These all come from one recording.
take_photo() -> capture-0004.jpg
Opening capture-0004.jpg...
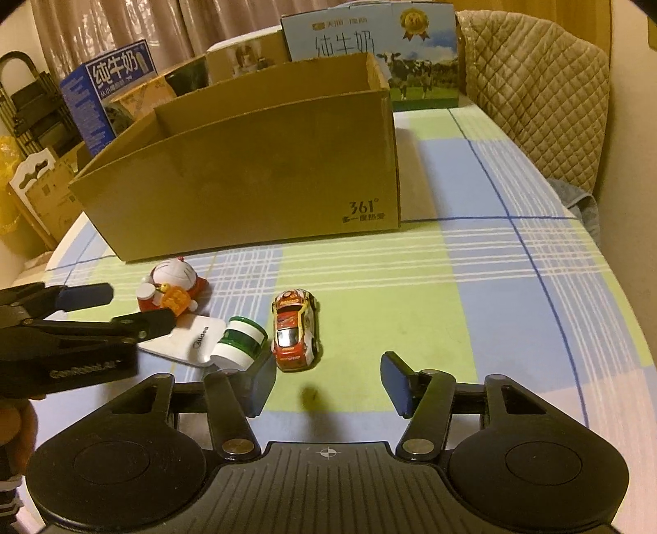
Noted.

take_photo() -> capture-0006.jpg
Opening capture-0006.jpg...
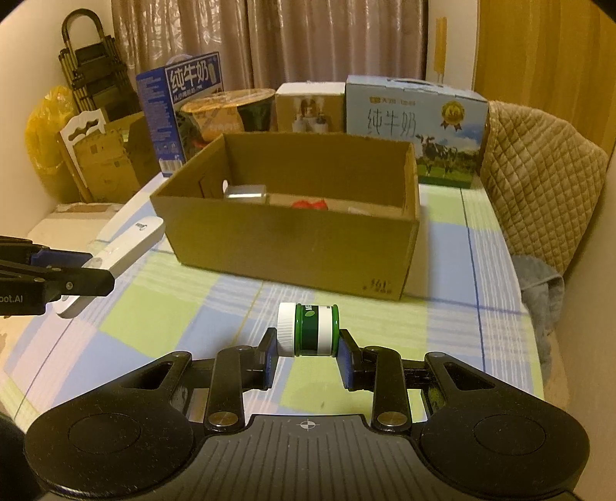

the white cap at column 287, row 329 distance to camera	12.8 cm.
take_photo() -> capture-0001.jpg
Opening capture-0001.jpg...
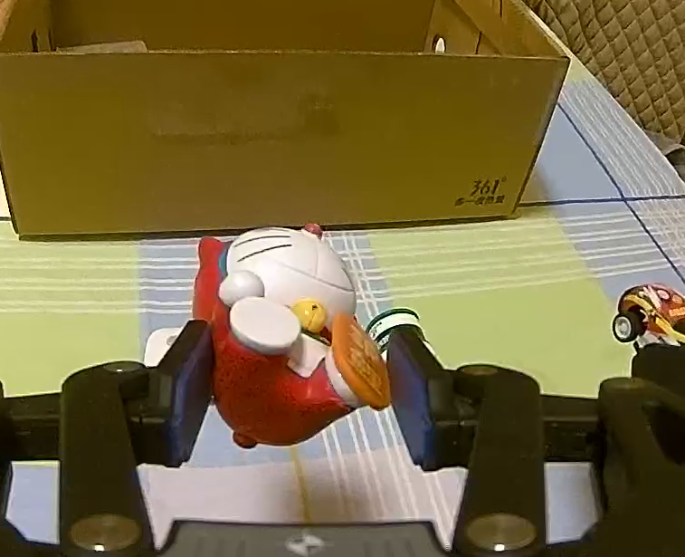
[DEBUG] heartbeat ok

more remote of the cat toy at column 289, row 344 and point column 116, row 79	Point column 116, row 79.
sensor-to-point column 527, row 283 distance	42.1 cm.
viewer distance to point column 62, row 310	35.0 cm.
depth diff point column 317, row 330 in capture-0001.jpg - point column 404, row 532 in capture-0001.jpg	8.8 cm.
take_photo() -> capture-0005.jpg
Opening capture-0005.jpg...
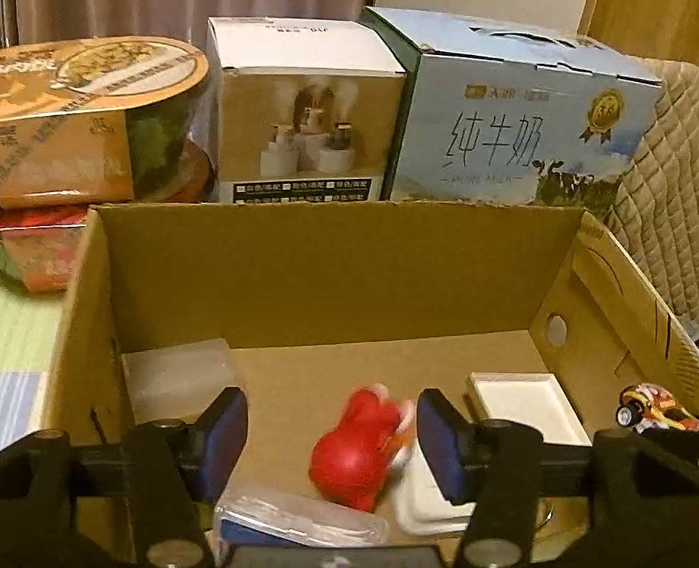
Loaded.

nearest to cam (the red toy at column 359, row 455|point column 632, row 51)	The red toy at column 359, row 455.
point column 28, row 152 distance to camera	28.2 cm.
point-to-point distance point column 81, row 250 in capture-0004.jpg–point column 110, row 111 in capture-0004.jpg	27.3 cm.
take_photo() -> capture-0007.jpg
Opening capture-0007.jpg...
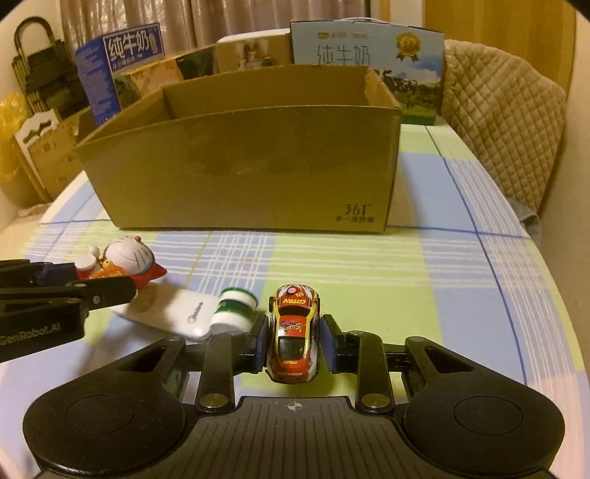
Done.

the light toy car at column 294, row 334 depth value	12.3 cm.
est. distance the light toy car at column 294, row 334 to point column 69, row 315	10.5 cm.
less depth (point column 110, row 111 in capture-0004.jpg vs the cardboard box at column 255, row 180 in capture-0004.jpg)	The cardboard box at column 255, row 180 in capture-0004.jpg.
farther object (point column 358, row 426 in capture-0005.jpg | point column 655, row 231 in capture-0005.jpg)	Point column 655, row 231 in capture-0005.jpg.
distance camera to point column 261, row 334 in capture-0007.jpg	11.1 cm.
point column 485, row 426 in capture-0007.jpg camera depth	4.0 cm.
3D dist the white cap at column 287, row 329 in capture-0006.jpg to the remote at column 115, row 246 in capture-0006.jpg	15.4 cm.
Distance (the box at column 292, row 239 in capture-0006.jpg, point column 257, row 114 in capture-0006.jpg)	33.0 cm.
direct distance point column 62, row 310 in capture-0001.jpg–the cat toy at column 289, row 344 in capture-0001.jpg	25.5 cm.
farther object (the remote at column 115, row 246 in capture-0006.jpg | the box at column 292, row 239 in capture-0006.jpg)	The box.
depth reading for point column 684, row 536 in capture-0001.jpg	6.0 cm.
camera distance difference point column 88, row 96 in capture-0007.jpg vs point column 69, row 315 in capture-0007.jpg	30.2 cm.
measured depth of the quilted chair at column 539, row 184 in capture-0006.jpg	51.9 cm.
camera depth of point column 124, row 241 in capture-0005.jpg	29.4 cm.
